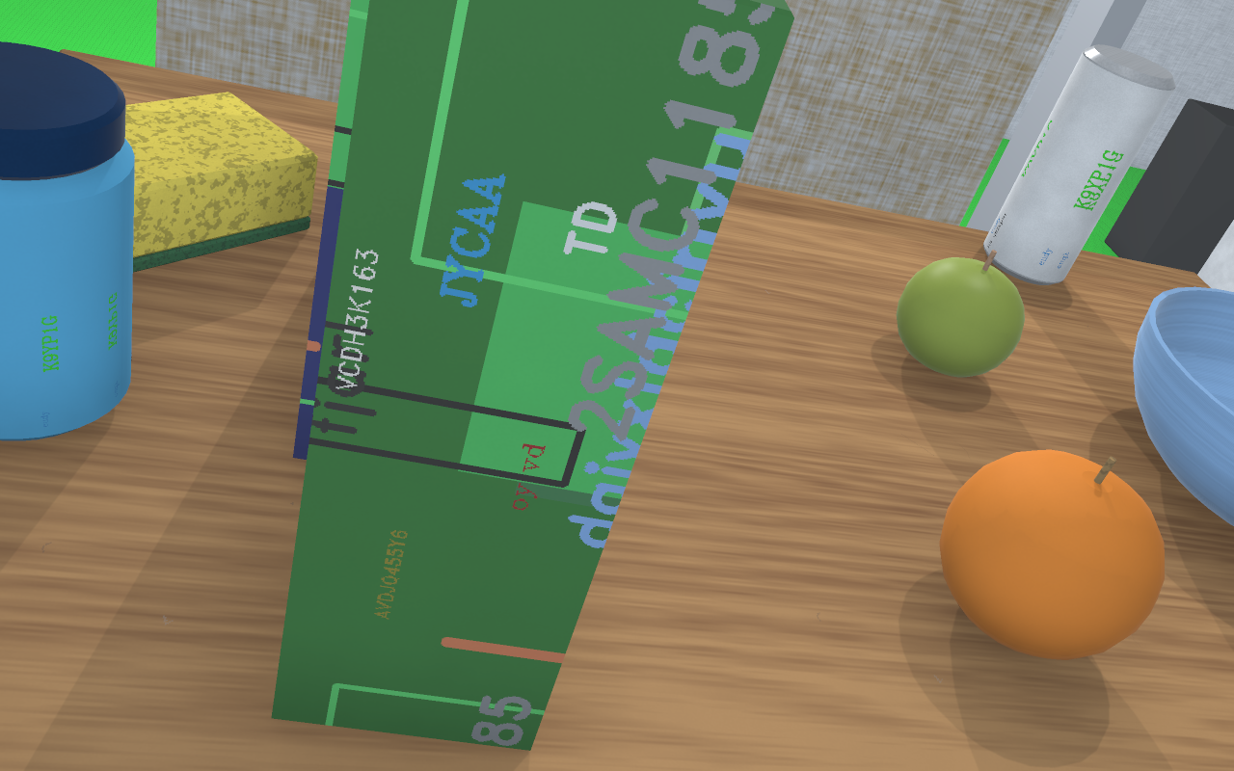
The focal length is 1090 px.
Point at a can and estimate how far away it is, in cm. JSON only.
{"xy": [1078, 163], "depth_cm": 61.9}
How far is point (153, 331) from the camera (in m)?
0.407
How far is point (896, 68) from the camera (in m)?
0.971
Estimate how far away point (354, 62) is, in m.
0.293
